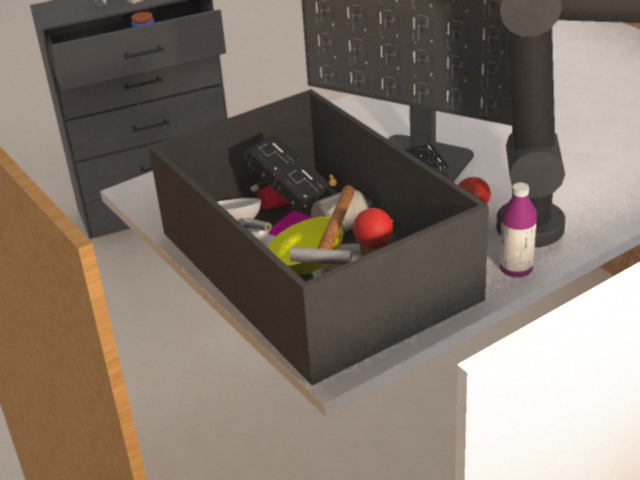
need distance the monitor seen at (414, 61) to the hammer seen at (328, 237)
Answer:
Roughly 0.58m in a straight line.
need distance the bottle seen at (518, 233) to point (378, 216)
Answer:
Roughly 0.29m in a straight line.
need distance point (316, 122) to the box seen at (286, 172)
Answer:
Roughly 0.21m in a straight line.
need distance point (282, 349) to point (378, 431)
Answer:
Roughly 1.12m in a straight line.
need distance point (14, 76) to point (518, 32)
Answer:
Roughly 3.65m in a straight line.
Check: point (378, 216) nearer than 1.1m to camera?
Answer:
no
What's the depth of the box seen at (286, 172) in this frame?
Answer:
Depth: 2.16m.
